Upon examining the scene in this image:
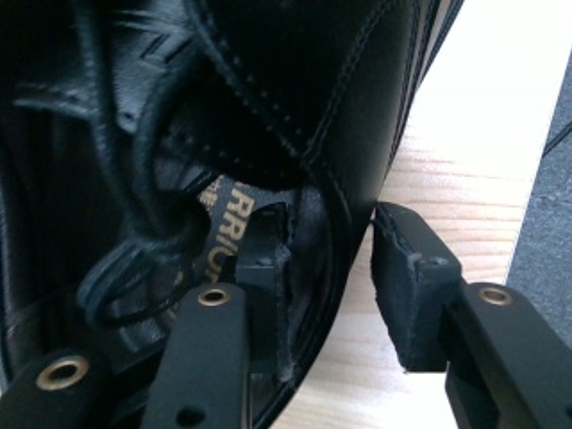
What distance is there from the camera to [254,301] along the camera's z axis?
7.6 centimetres

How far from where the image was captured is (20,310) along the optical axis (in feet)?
0.321

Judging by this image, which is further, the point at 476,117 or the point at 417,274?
the point at 476,117

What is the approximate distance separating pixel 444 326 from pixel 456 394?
0.012 meters

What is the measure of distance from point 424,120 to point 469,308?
0.090 metres

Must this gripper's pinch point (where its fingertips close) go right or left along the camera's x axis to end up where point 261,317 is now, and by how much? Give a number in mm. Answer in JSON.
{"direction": "left", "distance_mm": 18}

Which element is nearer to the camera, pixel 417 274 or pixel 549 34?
pixel 417 274

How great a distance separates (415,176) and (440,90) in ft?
0.104

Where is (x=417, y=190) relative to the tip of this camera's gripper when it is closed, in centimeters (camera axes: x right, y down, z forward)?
(3.7, -1.6, 3.4)

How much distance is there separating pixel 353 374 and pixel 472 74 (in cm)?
12.9

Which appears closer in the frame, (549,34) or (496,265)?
(549,34)

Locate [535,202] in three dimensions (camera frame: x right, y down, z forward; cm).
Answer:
(51.1, -2.4, 77.3)

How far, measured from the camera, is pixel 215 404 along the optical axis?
0.050 m

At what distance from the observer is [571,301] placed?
2.637 feet

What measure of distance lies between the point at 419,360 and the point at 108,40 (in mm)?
84

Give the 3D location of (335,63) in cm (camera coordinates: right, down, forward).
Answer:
(0.8, -2.5, 6.3)

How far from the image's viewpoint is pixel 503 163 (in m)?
0.139

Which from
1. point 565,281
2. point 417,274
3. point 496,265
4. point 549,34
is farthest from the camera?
point 565,281

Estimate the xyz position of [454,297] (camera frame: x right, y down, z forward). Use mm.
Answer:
(33, 16, 74)

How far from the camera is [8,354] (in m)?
0.090

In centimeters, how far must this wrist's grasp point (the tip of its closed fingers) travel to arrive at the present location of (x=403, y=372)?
8.8

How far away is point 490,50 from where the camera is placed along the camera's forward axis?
0.428 feet

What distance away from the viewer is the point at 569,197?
29.88 inches

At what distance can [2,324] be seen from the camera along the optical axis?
94mm

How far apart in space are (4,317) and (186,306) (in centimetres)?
5.7

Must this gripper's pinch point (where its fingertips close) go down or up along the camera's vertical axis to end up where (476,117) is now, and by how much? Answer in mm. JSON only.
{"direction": "up", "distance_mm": 41}

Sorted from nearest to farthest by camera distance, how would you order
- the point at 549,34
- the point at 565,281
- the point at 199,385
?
the point at 199,385, the point at 549,34, the point at 565,281
